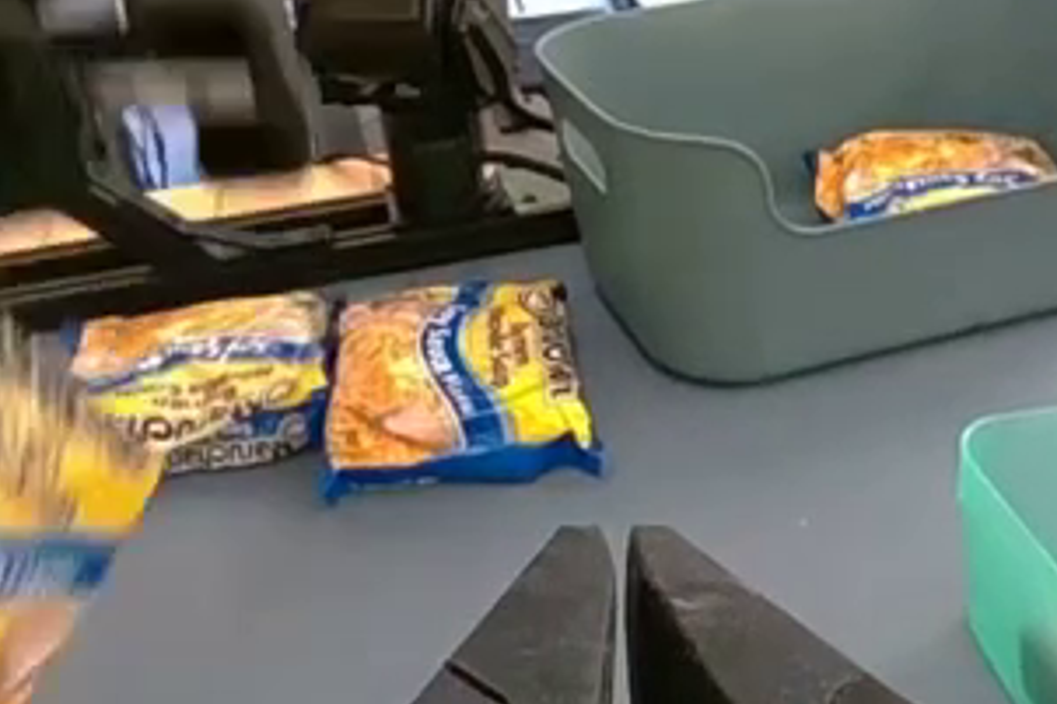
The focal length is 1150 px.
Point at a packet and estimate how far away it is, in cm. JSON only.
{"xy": [460, 411], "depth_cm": 44.0}
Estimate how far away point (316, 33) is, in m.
0.55
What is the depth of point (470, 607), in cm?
38.4
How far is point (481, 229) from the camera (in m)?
0.61
